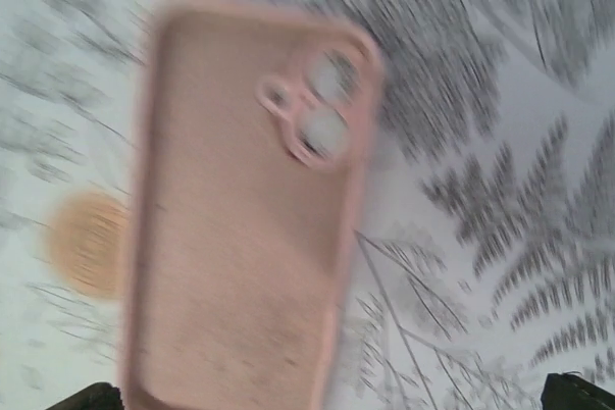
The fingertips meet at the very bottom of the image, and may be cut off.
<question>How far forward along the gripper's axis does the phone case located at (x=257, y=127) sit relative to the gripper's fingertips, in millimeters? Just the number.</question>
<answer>81</answer>
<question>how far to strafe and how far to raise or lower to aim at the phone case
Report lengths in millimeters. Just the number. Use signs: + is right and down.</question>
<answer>[-28, -45]</answer>
